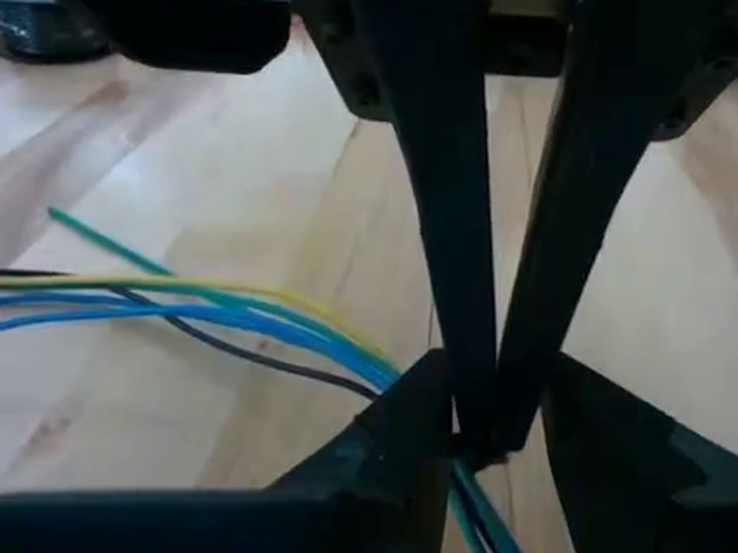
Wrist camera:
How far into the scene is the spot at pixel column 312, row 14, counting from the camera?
Depth: 9.4 cm.
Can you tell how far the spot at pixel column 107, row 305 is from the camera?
The spot at pixel column 107, row 305 sits about 20.1 cm away.
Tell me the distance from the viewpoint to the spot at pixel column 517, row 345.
Somewhere near 9.1 cm.
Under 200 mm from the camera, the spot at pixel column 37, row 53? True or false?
false
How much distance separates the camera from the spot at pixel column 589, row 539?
7.7 cm, roughly.
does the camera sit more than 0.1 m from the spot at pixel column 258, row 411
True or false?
true
